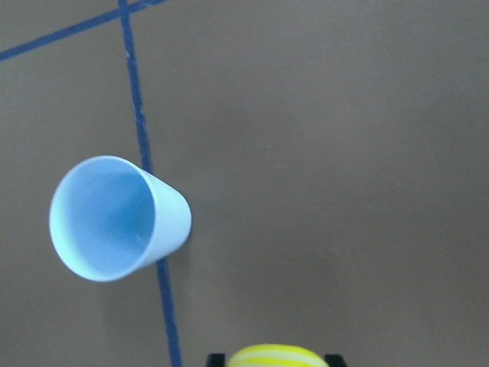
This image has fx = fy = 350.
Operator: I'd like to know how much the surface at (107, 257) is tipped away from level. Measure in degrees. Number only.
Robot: 84
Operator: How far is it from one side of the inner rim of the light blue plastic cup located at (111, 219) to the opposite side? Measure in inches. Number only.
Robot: 2.9
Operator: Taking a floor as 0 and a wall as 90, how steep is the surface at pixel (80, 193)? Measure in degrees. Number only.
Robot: 83
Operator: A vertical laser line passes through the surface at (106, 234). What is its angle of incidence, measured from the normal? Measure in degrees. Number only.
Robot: 86
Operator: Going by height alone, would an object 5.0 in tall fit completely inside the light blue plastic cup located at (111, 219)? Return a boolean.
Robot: false
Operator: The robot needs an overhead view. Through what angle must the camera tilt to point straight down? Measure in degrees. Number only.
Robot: 15
